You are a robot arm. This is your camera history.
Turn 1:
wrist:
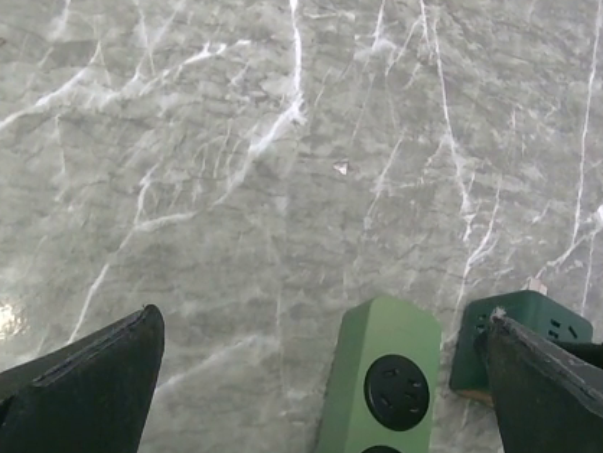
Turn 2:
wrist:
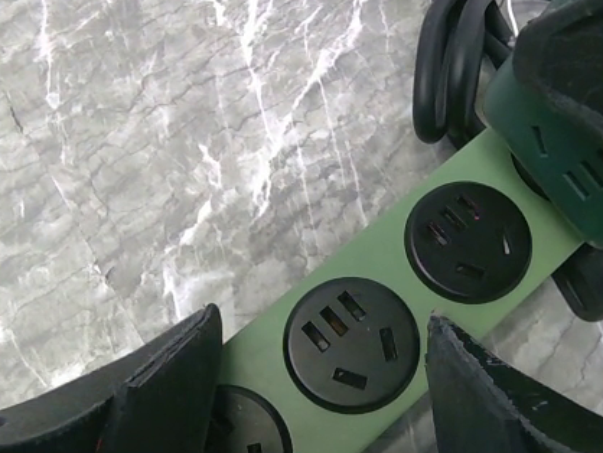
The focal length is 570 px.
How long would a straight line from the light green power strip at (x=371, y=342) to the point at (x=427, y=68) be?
Around 10.2 centimetres.
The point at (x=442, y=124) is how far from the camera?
Around 19.8 centimetres.
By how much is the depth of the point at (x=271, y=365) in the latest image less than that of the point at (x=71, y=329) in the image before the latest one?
10.0 centimetres.
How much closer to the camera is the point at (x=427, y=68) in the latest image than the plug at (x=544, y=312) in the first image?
9.8 centimetres.
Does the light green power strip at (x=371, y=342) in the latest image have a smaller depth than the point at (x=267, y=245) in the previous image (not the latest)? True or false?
True.
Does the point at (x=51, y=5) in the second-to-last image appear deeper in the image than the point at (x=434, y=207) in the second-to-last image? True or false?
False.
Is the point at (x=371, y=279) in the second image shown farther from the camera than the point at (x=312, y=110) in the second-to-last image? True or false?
False.
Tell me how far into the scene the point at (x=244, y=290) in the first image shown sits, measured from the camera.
Around 28.6 centimetres.
